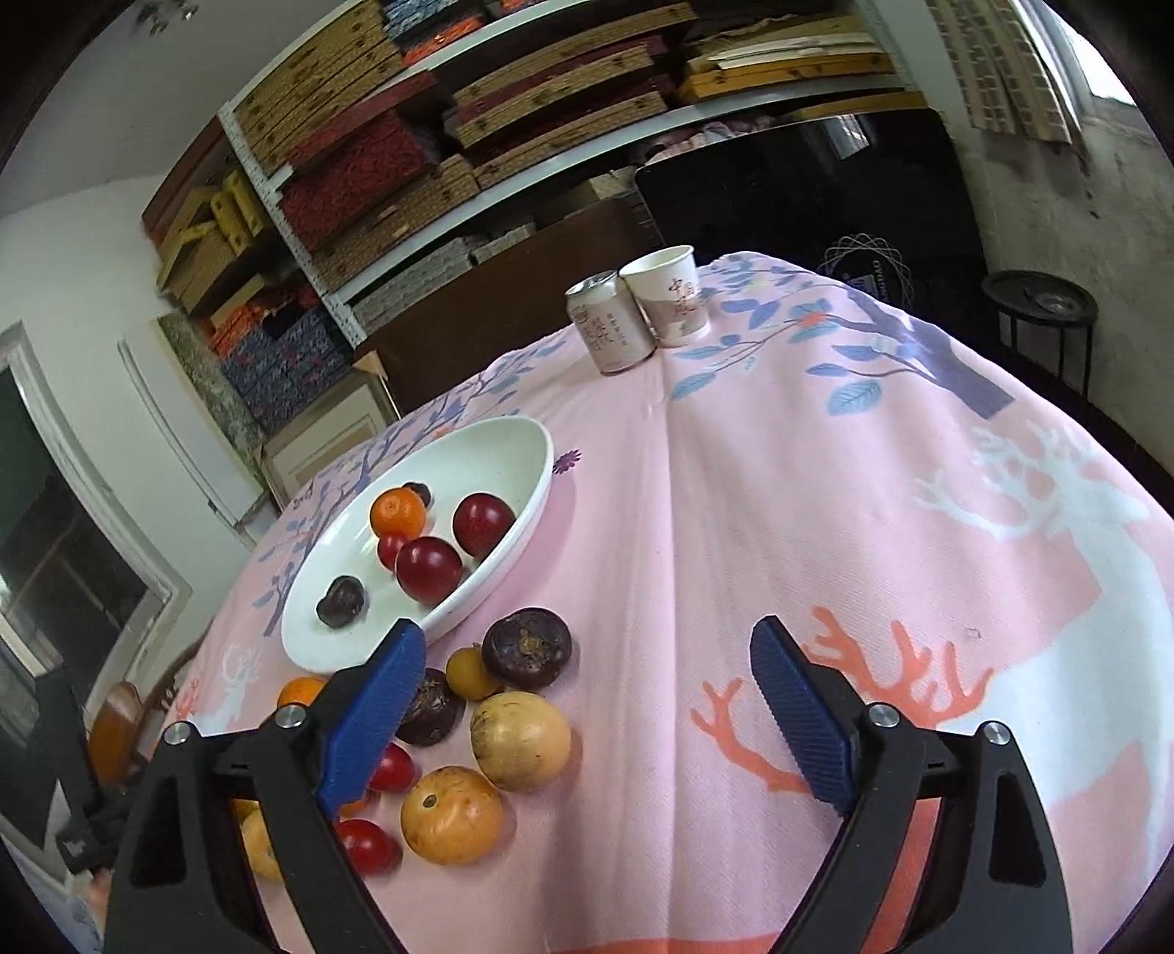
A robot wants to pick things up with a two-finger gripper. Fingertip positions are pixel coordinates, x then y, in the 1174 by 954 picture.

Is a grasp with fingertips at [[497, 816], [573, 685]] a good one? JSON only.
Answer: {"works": true}

